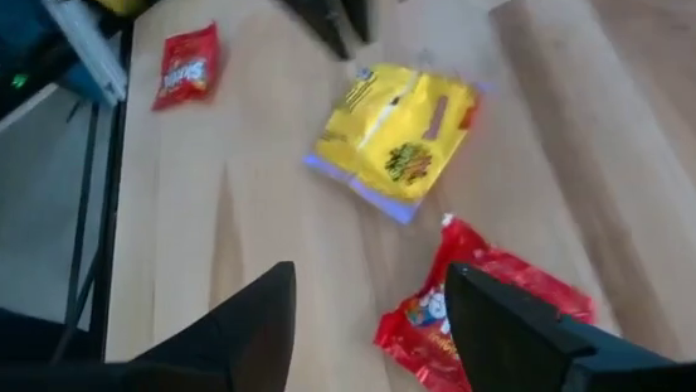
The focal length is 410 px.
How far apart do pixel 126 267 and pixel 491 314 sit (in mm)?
307

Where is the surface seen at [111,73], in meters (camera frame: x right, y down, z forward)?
(-0.233, -0.120, 0.397)

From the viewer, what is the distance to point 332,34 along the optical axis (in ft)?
0.590

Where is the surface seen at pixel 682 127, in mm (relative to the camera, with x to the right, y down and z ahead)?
(137, -28, 170)

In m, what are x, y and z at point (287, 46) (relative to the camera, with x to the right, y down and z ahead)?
(-0.045, -0.111, 0.304)

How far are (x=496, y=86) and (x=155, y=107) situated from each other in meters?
0.288

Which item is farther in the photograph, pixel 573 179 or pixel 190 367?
pixel 573 179

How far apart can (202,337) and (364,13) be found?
0.533ft

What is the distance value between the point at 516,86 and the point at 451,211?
2.83 inches

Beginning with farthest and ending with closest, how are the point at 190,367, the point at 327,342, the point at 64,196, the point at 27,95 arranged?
the point at 64,196 > the point at 27,95 > the point at 327,342 > the point at 190,367

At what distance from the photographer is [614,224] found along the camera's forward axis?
0.556ft

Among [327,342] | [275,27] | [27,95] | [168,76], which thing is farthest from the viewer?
[27,95]

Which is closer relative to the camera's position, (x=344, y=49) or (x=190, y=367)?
(x=190, y=367)

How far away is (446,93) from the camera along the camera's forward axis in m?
0.220

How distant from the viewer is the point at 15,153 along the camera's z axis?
7.912 feet

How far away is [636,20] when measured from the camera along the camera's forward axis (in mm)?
193

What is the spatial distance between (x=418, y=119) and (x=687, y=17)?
0.403 ft

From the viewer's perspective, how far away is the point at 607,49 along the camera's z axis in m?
0.195

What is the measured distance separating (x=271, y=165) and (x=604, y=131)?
0.187 meters

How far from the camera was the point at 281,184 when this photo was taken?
0.263 meters

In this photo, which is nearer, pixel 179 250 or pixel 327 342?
pixel 327 342

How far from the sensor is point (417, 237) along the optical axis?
20.8cm

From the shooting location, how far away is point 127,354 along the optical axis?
278 mm
